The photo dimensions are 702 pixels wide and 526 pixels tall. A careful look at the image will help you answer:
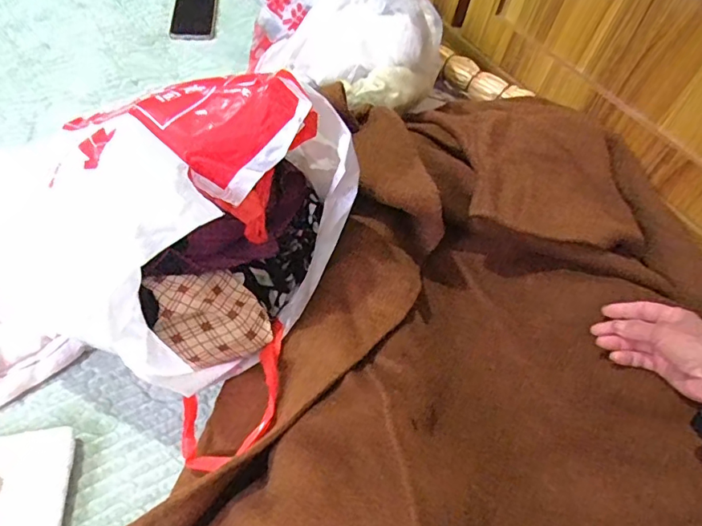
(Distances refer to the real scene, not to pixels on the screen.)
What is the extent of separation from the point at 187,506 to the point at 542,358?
397 millimetres

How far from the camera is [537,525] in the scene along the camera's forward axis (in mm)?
463

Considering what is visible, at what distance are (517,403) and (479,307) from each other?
12.1 centimetres

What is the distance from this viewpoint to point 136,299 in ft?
1.07

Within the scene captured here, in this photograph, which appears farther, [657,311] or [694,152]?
[694,152]

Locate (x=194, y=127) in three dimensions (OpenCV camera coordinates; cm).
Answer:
(-11.8, -10.2, 38.7)

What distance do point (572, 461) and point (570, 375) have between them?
10.0 cm

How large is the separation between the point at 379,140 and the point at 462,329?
229mm

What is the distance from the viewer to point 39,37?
2.671ft

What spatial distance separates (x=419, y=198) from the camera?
545 mm

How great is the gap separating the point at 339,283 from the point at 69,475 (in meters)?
0.30

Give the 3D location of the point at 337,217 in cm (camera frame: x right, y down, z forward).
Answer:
(-1.4, -4.5, 51.4)

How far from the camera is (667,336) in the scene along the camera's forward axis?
0.51m

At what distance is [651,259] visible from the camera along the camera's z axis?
69.9cm

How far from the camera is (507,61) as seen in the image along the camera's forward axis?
2.823 feet

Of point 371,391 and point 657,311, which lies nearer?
point 371,391

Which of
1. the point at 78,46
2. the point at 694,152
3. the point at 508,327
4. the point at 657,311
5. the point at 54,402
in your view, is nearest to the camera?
the point at 54,402

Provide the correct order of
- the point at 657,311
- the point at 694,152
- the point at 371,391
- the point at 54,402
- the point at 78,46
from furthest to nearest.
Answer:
the point at 78,46
the point at 694,152
the point at 657,311
the point at 54,402
the point at 371,391

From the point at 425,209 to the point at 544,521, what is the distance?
313mm

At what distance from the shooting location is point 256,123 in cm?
40.0

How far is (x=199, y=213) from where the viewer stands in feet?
1.16

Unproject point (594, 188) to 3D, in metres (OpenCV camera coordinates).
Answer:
(0.310, -0.095, 0.685)
